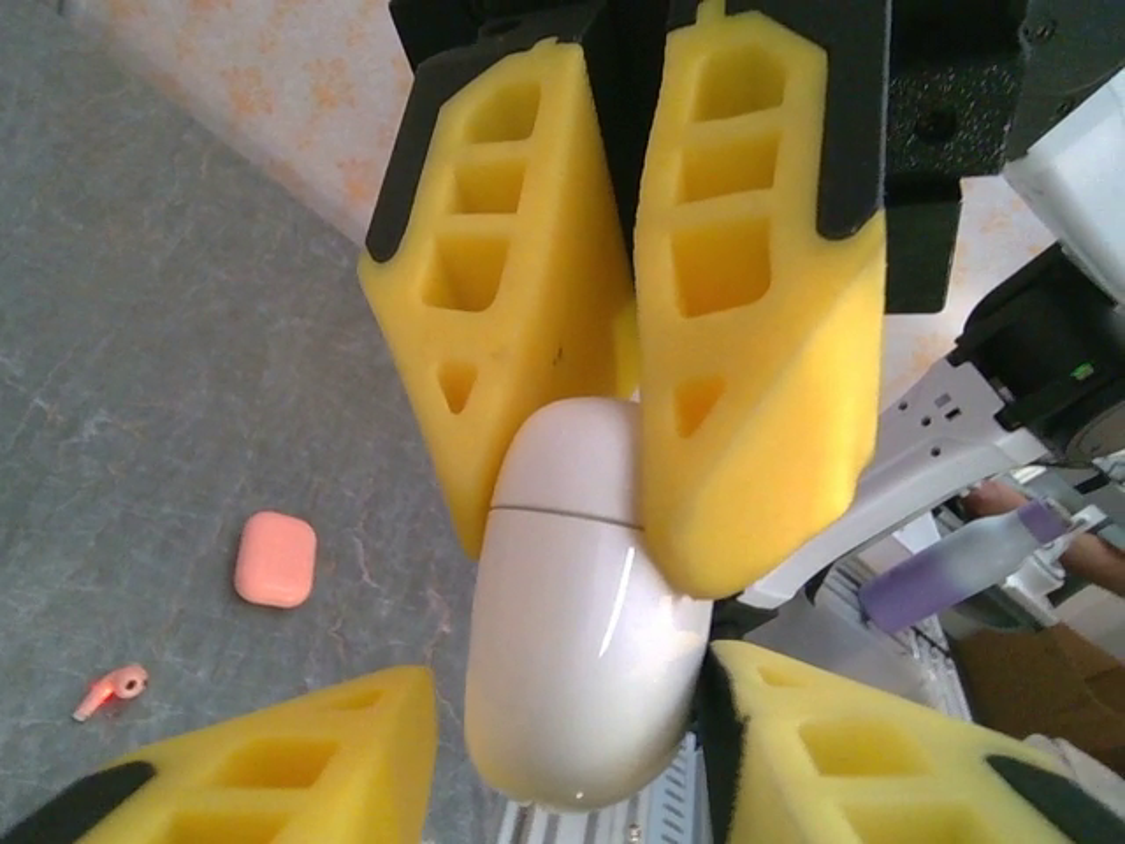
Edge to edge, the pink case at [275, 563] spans 4 cm.
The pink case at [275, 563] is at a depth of 41 cm.
